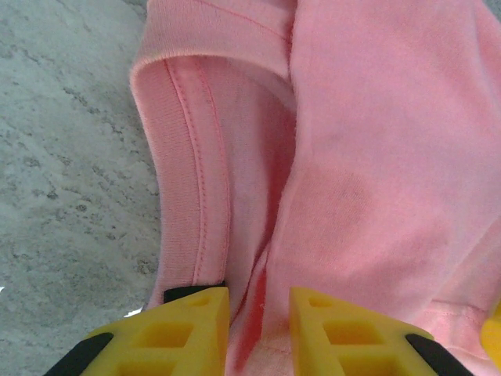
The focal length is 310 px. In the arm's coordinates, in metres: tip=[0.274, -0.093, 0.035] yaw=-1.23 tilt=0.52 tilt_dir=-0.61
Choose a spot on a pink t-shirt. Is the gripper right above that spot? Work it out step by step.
Pink t-shirt: pixel (376, 157)
Where the gripper would land: (241, 284)
Gap right in the image ≈ 0.044 m
Gap up in the image ≈ 0.044 m
Image right, in the arm's axes = (cos(yaw), sin(yaw)) = (cos(-1.23), sin(-1.23)) = (0.334, -0.942)
Image up, in the arm's axes = (-sin(yaw), cos(yaw)) = (0.942, 0.334)
Move = gap right * image right + gap up * image up = 0.044 * (0.334, -0.942) + 0.044 * (0.942, 0.334) = (0.056, -0.027) m
Goal = tip + move = (0.274, -0.093) + (0.056, -0.027) = (0.330, -0.120) m
Length of the move = sqrt(0.056^2 + (-0.027)^2) = 0.062 m
Lined up (within 0.02 m)? 0.062 >= 0.02, so no
